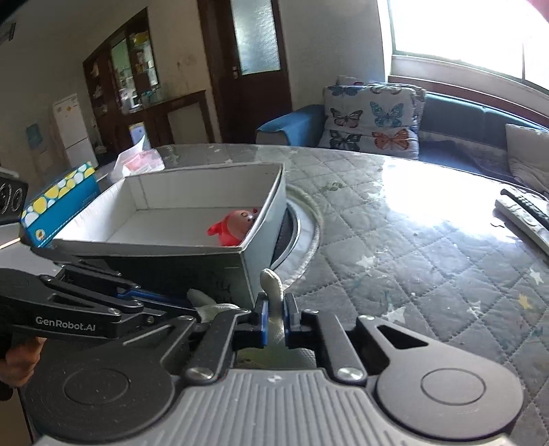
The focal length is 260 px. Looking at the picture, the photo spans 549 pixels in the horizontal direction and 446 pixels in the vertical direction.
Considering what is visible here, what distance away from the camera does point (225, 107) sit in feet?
7.72

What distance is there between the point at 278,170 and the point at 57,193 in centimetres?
48.1

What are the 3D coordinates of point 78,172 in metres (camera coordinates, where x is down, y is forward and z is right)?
(-0.148, 0.444, -0.449)

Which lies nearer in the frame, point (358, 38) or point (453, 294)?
point (453, 294)

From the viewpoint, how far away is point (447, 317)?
18.6cm

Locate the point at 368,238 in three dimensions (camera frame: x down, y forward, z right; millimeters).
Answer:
(2, 288, 112)

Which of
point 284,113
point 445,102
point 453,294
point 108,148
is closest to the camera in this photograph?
point 453,294

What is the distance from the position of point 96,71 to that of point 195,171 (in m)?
4.70

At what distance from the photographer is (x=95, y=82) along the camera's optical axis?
9.812 feet

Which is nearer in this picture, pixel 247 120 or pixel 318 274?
pixel 318 274

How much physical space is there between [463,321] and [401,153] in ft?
4.38

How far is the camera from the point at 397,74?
1772 millimetres

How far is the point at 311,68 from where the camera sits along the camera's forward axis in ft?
5.47

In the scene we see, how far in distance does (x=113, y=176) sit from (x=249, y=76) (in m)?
2.21

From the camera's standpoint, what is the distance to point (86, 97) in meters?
3.09

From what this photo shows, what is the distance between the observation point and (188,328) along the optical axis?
80 millimetres

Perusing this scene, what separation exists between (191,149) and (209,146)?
57mm

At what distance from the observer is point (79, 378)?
42mm

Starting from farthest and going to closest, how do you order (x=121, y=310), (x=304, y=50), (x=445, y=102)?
(x=304, y=50) → (x=445, y=102) → (x=121, y=310)

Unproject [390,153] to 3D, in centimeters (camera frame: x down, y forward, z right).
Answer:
(-47.9, 129.1, 66.5)

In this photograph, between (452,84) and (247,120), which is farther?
(247,120)

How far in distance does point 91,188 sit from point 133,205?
0.691 feet

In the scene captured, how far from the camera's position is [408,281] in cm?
22.7
